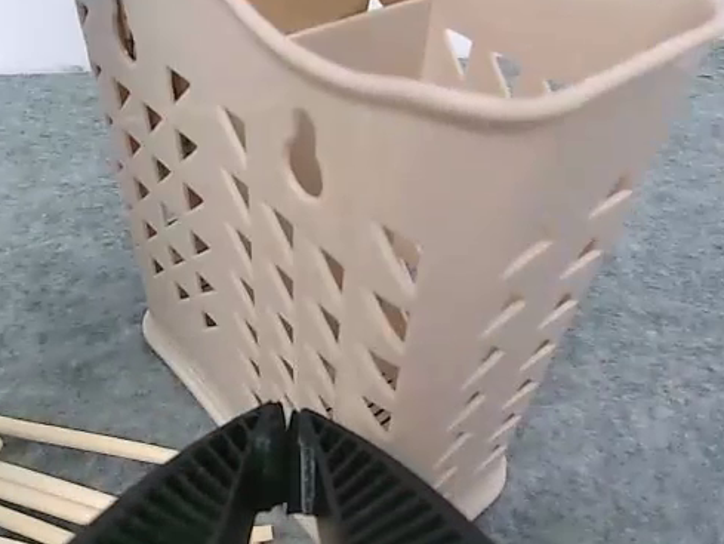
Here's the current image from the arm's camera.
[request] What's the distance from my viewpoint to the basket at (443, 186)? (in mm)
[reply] 102 mm
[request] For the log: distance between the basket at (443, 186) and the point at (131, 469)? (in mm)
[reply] 161 mm
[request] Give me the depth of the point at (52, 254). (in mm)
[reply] 285 mm
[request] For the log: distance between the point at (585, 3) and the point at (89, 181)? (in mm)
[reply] 256 mm
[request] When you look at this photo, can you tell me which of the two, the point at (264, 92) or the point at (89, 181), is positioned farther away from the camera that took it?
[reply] the point at (89, 181)
